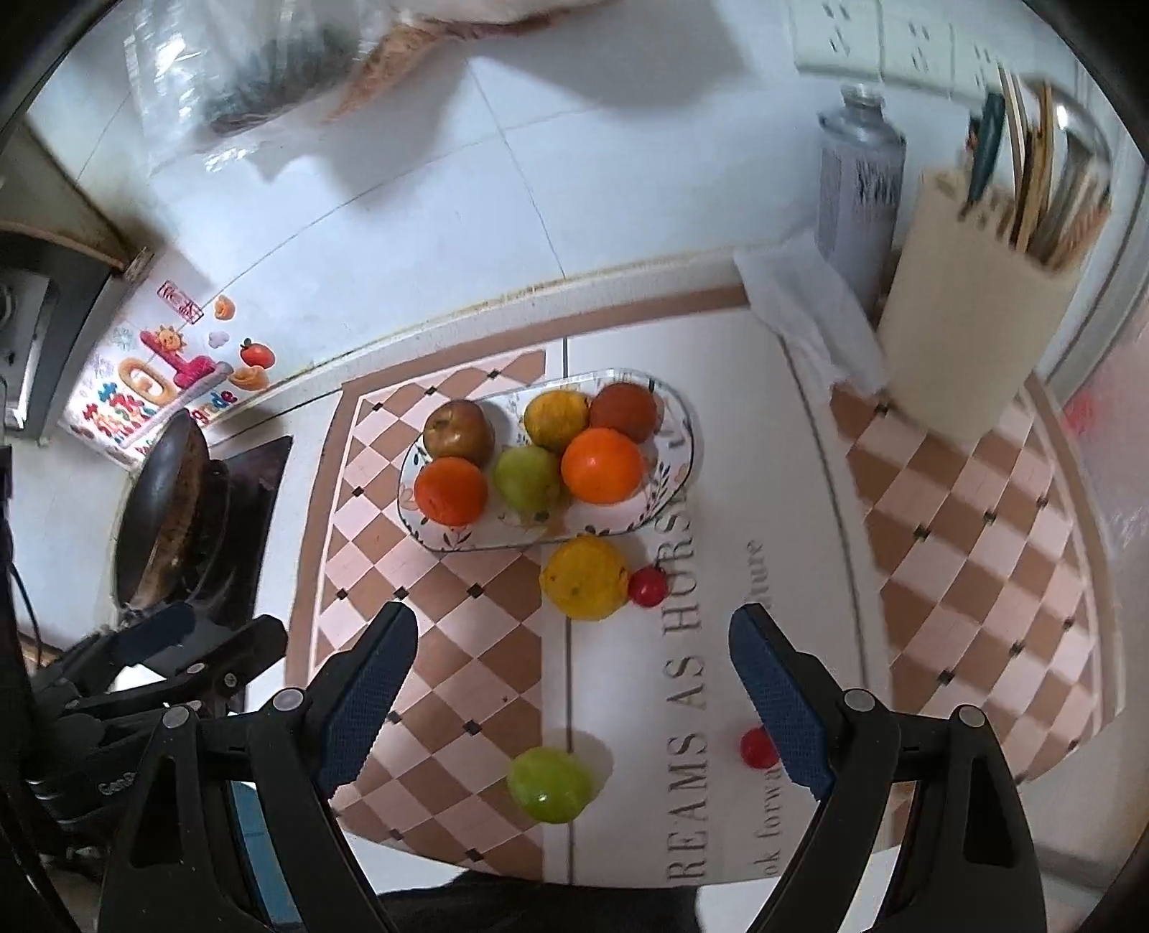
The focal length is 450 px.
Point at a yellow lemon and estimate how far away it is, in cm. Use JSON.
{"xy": [586, 578], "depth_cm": 29.2}
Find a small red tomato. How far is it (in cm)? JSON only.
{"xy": [648, 587], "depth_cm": 31.2}
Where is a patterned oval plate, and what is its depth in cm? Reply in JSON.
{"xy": [668, 477], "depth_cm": 35.0}
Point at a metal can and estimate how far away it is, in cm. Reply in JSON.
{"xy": [859, 186], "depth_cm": 24.0}
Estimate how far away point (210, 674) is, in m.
0.10
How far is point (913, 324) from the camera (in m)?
0.26
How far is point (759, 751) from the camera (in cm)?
23.8
